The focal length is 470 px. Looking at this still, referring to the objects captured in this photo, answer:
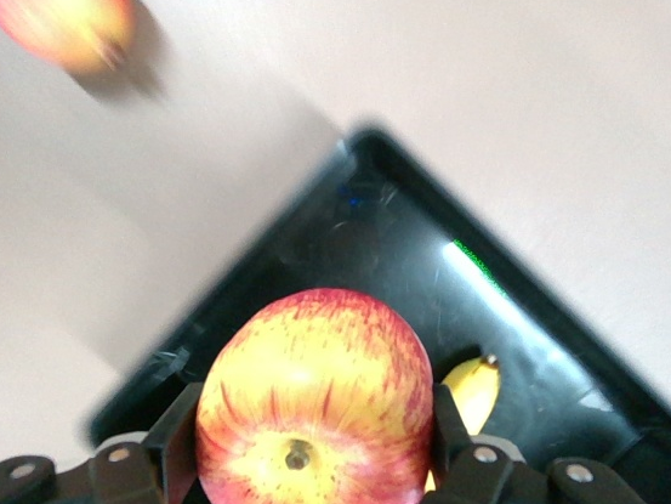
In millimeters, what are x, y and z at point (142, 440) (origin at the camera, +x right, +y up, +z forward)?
(-50, -49, 123)

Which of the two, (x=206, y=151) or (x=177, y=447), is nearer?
(x=177, y=447)

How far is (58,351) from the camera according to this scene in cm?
37.1

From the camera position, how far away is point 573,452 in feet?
1.192

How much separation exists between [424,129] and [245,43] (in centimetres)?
14.1

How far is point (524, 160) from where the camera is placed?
0.335 m

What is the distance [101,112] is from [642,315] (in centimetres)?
42.9

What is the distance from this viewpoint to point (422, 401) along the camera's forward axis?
0.127 meters

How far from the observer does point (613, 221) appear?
1.109ft

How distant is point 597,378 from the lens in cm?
35.4

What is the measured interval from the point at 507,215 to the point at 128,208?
0.922 ft

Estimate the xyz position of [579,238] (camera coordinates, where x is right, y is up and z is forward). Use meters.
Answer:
(0.180, 0.010, 0.341)

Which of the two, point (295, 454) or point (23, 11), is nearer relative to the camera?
point (295, 454)

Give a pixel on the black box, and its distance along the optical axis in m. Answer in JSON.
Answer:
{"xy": [319, 237], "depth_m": 0.348}

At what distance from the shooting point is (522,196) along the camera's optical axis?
1.110 ft

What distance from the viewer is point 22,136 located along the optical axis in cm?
34.9

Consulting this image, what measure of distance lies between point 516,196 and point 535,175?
0.066 ft

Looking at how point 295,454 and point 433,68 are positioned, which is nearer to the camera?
point 295,454
